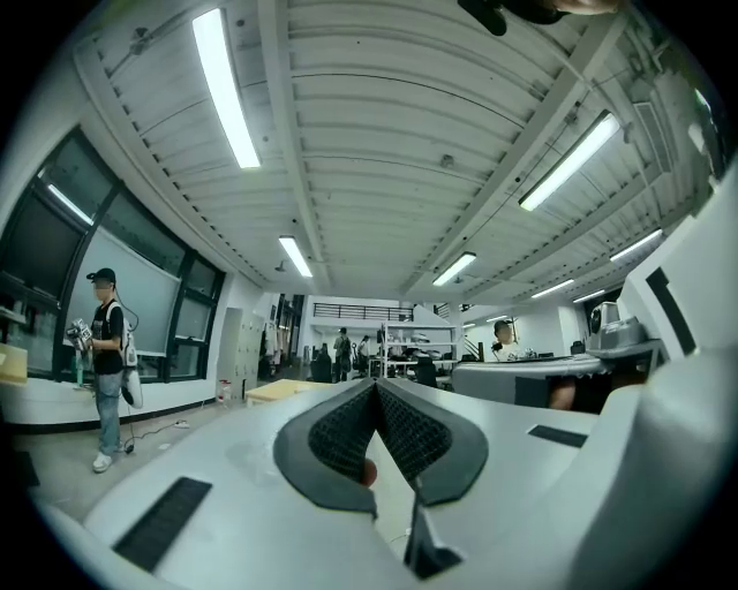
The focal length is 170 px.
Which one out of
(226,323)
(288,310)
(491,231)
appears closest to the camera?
(491,231)

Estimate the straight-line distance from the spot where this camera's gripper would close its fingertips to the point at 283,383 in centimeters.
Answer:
245.1

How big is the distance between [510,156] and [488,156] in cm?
20.6

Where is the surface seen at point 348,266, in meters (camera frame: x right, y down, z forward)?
(-0.493, -0.558, 3.416)

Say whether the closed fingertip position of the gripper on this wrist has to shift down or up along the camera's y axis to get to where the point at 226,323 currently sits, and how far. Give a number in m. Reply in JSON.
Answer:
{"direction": "down", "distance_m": 0.484}

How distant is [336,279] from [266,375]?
10.218ft

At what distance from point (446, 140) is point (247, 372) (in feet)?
15.134

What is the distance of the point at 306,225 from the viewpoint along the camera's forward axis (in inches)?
77.87

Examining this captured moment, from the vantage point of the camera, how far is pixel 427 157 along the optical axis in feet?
4.279

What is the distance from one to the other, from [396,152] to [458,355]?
175.82 inches

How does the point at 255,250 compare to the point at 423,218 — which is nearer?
the point at 423,218

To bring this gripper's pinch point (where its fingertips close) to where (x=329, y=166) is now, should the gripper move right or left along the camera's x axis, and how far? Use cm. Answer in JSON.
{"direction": "left", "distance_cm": 43.3}

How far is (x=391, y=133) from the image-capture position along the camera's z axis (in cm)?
111.7

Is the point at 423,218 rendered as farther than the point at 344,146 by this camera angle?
Yes

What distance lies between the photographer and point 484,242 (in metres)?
2.416

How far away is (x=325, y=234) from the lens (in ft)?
8.049

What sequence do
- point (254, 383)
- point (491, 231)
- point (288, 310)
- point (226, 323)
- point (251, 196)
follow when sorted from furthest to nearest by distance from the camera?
point (288, 310), point (254, 383), point (226, 323), point (491, 231), point (251, 196)

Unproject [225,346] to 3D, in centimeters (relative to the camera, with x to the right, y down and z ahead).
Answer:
(-272.0, 94.8, 257.7)

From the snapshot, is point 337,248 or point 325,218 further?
point 337,248

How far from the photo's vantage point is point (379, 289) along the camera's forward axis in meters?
4.527

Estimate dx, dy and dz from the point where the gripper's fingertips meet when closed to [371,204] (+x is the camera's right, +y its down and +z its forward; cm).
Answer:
(-2.9, -110.8, 179.3)

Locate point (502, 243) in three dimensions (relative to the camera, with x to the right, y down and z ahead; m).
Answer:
(2.054, -0.820, 2.374)

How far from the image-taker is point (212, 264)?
2.678m

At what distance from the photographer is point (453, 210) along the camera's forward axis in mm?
1894

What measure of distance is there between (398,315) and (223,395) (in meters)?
6.031

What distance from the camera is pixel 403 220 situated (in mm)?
2143

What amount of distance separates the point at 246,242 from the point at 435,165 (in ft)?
10.035
